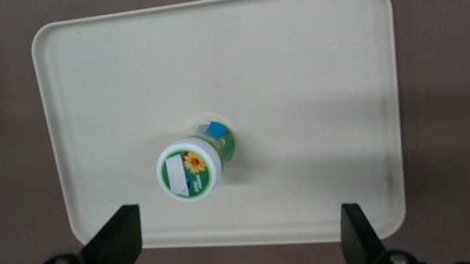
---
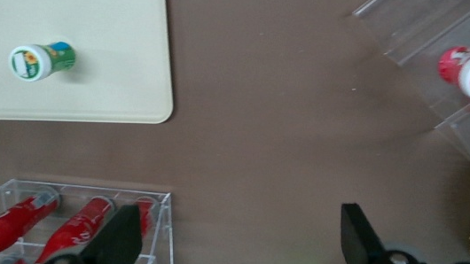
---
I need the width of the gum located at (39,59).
The span of the gum located at (39,59) from edge to edge is 4.8 cm.
